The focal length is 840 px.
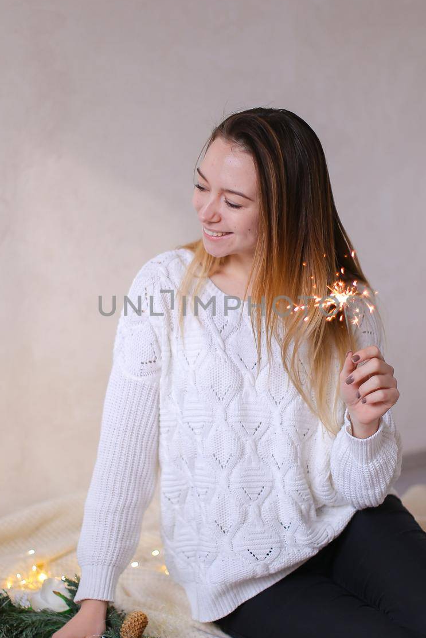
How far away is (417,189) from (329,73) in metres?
0.49

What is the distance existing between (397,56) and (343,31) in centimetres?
22

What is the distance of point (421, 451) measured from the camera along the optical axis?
2.83m

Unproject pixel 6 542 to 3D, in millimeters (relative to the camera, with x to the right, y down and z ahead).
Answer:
(-495, 537, 2032)

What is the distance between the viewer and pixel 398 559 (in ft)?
4.56

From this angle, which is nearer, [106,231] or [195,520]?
[195,520]

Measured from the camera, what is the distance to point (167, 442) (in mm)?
1462

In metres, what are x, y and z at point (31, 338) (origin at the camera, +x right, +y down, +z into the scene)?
(-0.48, 0.05, 2.23)

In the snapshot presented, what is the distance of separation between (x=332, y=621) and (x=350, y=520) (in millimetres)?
193

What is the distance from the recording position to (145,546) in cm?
198

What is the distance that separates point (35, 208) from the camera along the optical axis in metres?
2.18

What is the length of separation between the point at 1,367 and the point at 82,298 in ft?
0.92

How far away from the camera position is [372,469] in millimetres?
1381

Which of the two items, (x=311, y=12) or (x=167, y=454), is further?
(x=311, y=12)

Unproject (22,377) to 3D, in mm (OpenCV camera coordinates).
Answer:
(-505, 154, 2235)

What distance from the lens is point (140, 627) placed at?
1.38 meters

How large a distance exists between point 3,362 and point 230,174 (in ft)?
3.54

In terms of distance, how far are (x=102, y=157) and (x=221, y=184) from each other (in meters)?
0.95

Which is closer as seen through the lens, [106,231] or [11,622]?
[11,622]

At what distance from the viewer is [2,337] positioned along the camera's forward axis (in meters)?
2.20

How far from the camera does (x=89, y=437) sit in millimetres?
2363
